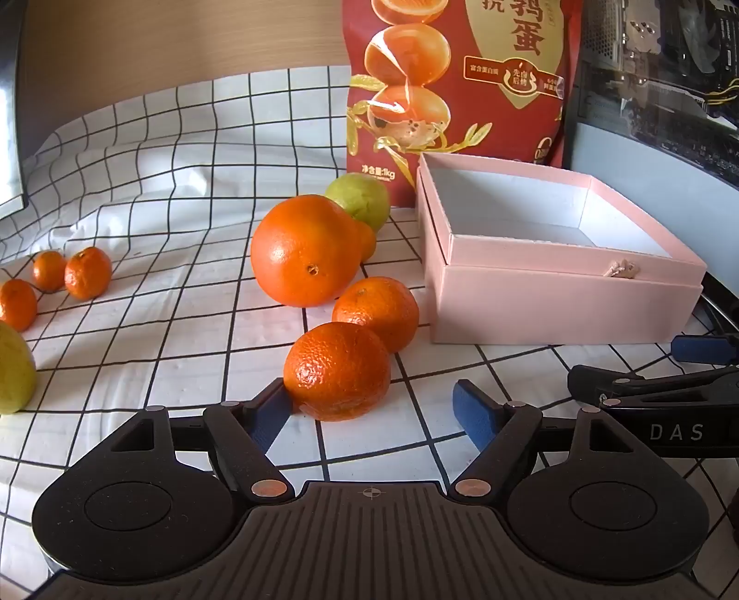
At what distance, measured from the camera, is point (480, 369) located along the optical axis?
177 mm

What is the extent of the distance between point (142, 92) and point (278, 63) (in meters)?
0.177

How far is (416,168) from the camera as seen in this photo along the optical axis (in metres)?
0.330

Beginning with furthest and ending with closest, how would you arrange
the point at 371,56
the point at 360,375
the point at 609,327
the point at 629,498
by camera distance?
1. the point at 371,56
2. the point at 609,327
3. the point at 360,375
4. the point at 629,498

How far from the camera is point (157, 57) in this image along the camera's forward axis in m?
0.276

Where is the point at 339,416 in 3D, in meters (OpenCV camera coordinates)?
(-0.013, 0.046, 0.136)

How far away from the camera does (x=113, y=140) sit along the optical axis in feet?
1.028

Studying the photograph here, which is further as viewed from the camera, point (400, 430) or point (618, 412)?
point (400, 430)

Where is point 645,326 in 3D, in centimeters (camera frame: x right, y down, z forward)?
(18.4, 1.4, 17.7)

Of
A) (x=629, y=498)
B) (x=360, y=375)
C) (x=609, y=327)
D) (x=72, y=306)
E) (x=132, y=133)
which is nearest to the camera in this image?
(x=629, y=498)

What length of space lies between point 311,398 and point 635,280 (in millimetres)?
187

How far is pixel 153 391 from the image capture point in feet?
0.524

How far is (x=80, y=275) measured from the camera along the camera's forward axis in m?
0.209

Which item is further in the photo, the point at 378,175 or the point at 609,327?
the point at 378,175

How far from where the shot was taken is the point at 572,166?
354mm

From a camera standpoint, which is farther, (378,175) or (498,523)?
(378,175)

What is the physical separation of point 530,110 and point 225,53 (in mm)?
348

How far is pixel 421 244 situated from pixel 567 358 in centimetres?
14.5

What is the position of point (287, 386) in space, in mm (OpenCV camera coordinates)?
(-33, 32, 132)

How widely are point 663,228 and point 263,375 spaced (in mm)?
304

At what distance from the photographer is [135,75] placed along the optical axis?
0.916 ft

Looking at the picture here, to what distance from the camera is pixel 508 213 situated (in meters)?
0.329

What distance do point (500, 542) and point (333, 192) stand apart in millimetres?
267
